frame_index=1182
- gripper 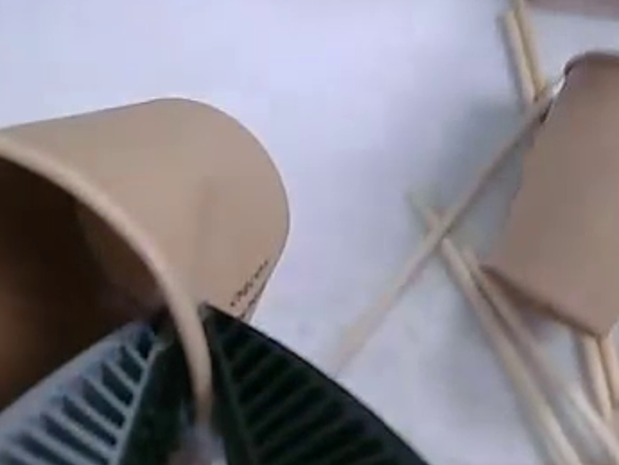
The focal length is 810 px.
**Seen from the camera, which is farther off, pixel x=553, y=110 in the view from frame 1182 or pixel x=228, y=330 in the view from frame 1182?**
Pixel x=553, y=110 in the view from frame 1182.

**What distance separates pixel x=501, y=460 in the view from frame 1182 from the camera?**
12.8 inches.

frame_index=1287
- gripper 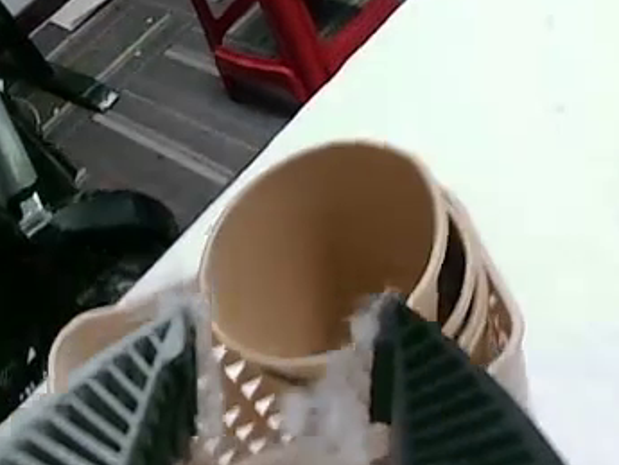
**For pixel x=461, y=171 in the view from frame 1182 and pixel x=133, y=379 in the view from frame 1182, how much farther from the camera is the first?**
8.7 inches.

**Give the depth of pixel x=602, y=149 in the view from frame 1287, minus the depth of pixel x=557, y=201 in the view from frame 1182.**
4.4 inches.

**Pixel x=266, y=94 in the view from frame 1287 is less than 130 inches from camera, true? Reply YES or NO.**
YES.

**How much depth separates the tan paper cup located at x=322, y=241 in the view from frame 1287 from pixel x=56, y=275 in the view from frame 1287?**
18.1 inches.

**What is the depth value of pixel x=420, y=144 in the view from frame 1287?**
16.5 inches.

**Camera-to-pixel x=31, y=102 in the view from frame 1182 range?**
14.8 inches.

